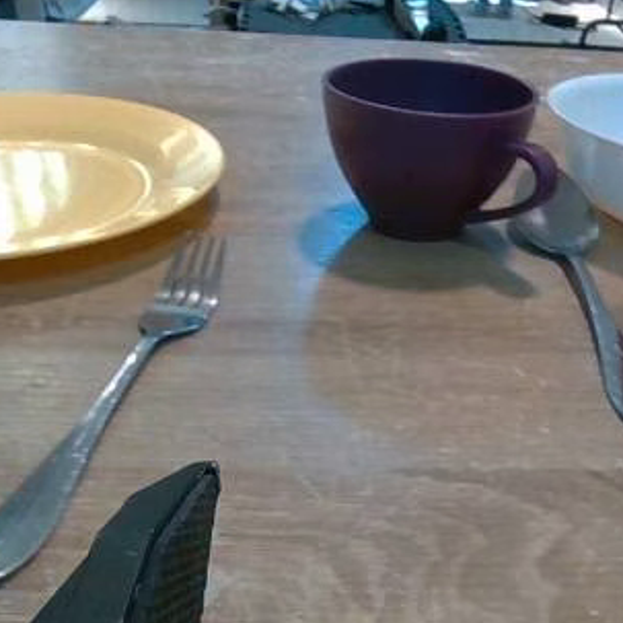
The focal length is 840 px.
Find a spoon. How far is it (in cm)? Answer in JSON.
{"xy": [560, 229], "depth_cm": 38.5}
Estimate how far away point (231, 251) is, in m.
0.361
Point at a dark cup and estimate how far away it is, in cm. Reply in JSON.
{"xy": [426, 134], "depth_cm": 33.4}
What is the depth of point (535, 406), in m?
0.283
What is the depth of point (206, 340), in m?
0.300
